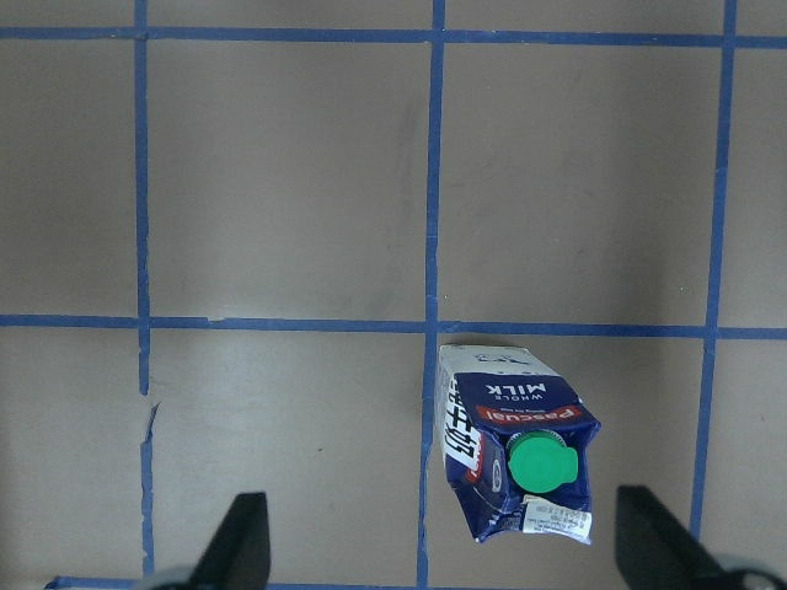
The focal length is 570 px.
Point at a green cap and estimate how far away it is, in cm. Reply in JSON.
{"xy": [542, 464], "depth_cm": 29.7}
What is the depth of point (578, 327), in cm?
48.3
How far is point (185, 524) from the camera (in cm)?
50.2
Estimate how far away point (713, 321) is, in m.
0.48
